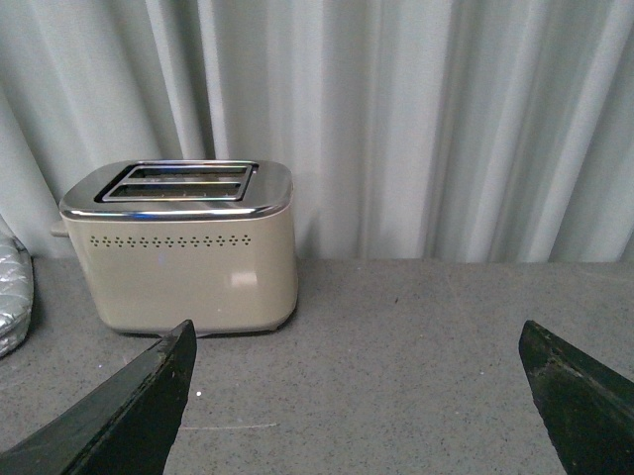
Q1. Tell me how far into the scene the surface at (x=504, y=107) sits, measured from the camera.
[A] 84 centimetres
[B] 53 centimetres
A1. B

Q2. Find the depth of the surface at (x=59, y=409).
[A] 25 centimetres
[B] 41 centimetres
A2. B

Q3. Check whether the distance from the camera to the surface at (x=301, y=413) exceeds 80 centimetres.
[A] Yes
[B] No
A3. B

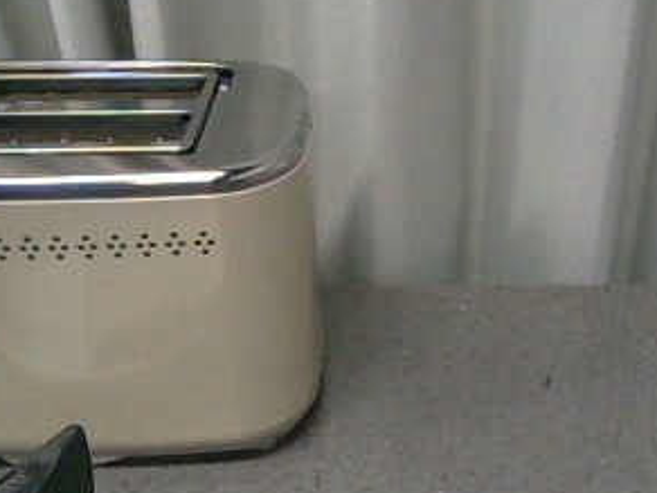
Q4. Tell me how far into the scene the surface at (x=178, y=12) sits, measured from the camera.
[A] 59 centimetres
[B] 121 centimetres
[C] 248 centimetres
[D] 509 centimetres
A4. A

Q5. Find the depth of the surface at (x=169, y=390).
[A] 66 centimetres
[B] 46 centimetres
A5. B

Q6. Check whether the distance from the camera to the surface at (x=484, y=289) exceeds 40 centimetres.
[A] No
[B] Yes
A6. B

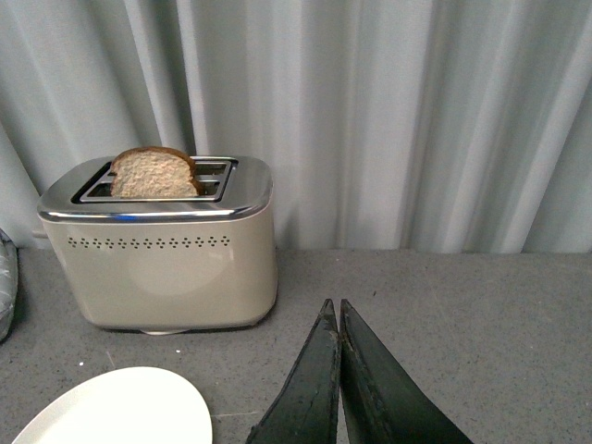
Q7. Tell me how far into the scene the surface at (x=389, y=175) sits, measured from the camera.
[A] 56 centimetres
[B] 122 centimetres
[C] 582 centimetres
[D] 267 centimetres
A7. A

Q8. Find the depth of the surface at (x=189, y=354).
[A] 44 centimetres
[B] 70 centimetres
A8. A

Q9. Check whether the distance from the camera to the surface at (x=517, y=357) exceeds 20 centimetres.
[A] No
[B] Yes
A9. B

